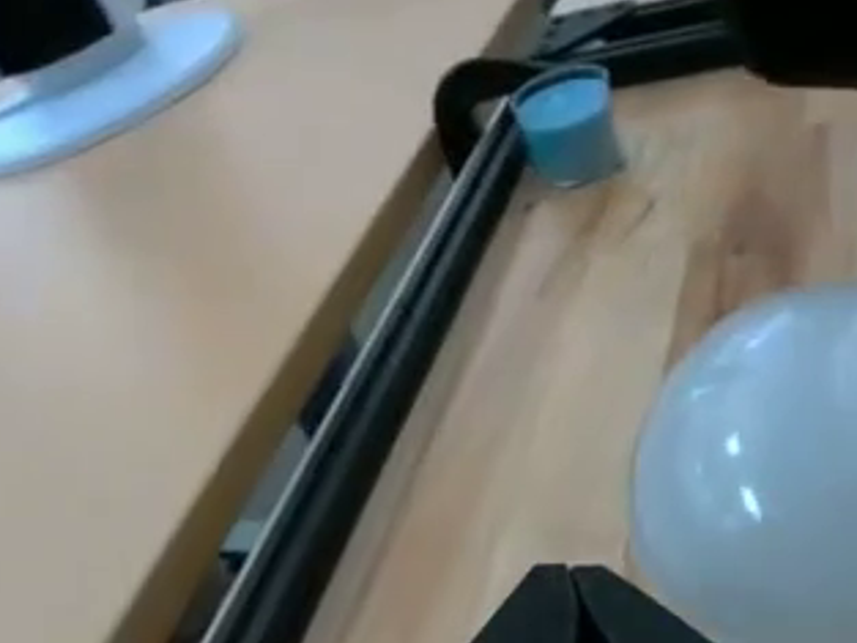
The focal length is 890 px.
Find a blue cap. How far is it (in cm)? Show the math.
Position in the image: (562, 127)
Edges: (519, 134), (611, 118)
Size in the image = √((611 - 519)² + (134 - 118)²) = 93 px
True size ≈ 4.7 cm
Depth = focal length · true size / size in the image = 890 · 4.7 / 93 = 45.0 cm
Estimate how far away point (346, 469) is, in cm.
33.1
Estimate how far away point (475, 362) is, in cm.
37.8
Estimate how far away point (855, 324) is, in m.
0.109
